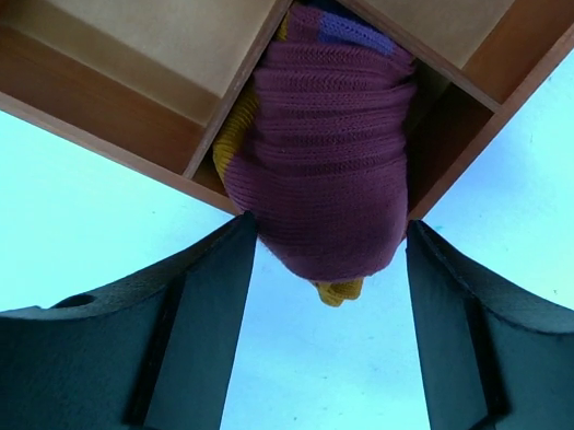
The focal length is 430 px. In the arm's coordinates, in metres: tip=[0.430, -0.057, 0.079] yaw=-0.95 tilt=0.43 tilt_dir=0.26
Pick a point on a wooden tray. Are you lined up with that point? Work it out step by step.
Wooden tray: at (141, 16)
Where the gripper would land: (330, 226)
Error right in the picture ≈ -0.069 m
Error up in the picture ≈ 0.062 m
Picture right, in the arm's axes = (cos(yaw), sin(yaw)) = (cos(-0.95), sin(-0.95)) = (0.582, -0.813)
Picture up, in the arm's axes = (-sin(yaw), cos(yaw)) = (0.813, 0.582)
Move = error right × picture right + error up × picture up = -0.069 × (0.582, -0.813) + 0.062 × (0.813, 0.582) = (0.010, 0.092) m
New position = tip + move = (0.430, -0.057) + (0.010, 0.092) = (0.440, 0.035) m
Length of the move = √(0.010² + 0.092²) = 0.093 m
Lined up (within 0.02 m)? 0.093 ≥ 0.02, so no
